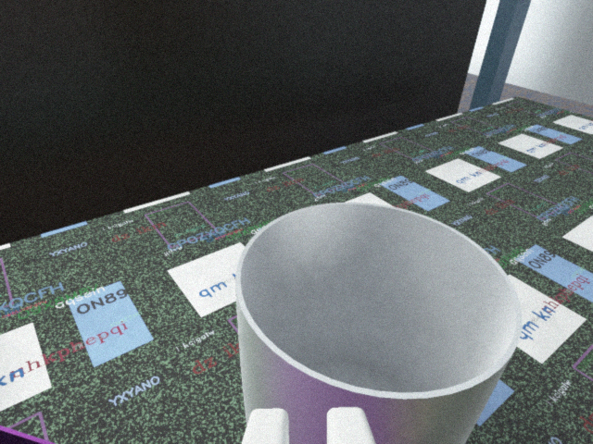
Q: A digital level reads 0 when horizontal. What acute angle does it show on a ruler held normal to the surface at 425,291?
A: 1°
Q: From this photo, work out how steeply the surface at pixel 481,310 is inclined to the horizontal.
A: 90°
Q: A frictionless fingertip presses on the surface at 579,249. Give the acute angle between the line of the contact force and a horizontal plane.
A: 90°
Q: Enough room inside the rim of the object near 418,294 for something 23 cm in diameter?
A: No
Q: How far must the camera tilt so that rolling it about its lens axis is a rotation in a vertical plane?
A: 34°
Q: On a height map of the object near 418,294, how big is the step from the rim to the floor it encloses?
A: 14 cm
